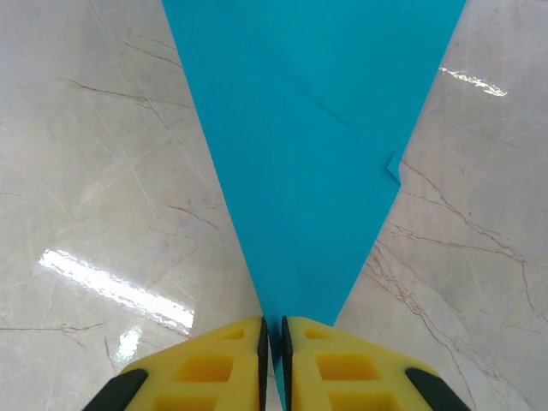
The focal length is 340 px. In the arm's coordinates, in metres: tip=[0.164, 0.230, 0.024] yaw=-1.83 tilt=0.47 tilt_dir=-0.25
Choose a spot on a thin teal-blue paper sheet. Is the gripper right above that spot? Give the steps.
Thin teal-blue paper sheet: pixel (309, 89)
Where the gripper would land: (275, 315)
Error right in the picture ~ 0.013 m
Error up in the picture ~ 0.074 m
Picture right, in the arm's axes = (cos(yaw), sin(yaw)) = (cos(-1.83), sin(-1.83)) = (-0.256, -0.967)
Picture up, in the arm's axes = (-sin(yaw), cos(yaw)) = (0.967, -0.256)
Move = error right * picture right + error up * picture up = 0.013 * (-0.256, -0.967) + 0.074 * (0.967, -0.256) = (0.068, -0.032) m
Target = tip + move = (0.164, 0.230) + (0.068, -0.032) = (0.232, 0.198) m
Distance to move = sqrt(0.068**2 + (-0.032)**2) = 0.075 m
Lined up (within 0.02 m)? 0.075 >= 0.02, so no
